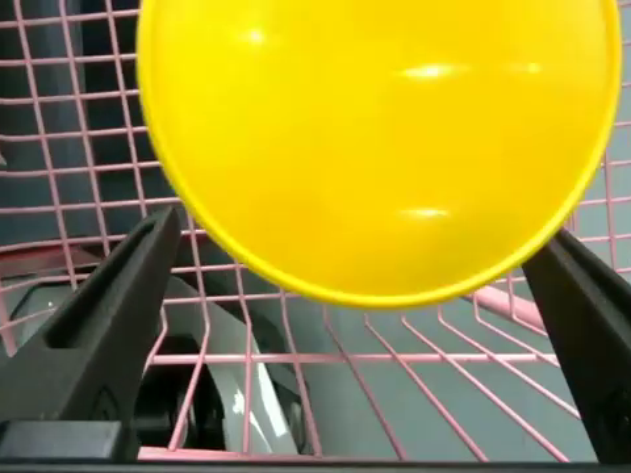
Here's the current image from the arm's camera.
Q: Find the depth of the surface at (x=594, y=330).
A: approx. 3.4 inches
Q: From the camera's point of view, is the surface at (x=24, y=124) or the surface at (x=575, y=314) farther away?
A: the surface at (x=24, y=124)
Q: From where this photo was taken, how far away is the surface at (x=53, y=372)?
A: approx. 2.8 inches
